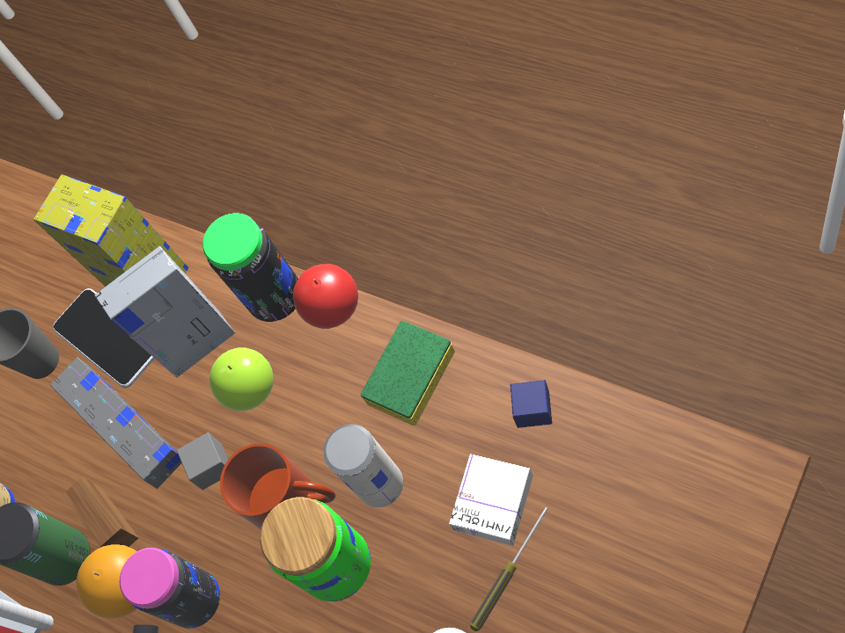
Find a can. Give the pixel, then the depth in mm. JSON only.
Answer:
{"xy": [363, 465], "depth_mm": 1139}

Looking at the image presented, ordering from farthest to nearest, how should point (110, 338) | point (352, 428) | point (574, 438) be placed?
point (110, 338) → point (574, 438) → point (352, 428)

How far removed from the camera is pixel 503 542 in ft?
3.96

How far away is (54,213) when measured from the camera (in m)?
1.29

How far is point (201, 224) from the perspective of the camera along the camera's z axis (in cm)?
257.5

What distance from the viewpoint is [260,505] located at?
1.28 m

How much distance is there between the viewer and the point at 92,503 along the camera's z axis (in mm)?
1283

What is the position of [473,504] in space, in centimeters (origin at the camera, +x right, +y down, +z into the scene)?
(5.4, 19.7, 120.6)

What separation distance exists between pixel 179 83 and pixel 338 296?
1620 millimetres

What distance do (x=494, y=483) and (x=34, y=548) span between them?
48.3 cm

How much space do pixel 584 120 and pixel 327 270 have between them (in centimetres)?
129.2

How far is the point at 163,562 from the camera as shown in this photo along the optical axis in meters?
1.15

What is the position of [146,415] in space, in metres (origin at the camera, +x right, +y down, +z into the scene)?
(-0.327, 0.117, 1.366)

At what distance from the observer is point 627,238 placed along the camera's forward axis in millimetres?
2335

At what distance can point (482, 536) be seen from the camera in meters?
1.21

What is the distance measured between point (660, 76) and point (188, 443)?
1.56 meters

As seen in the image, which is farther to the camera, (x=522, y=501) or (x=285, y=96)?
(x=285, y=96)

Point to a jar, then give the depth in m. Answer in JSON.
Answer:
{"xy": [169, 587], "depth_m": 1.140}

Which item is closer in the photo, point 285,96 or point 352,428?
point 352,428
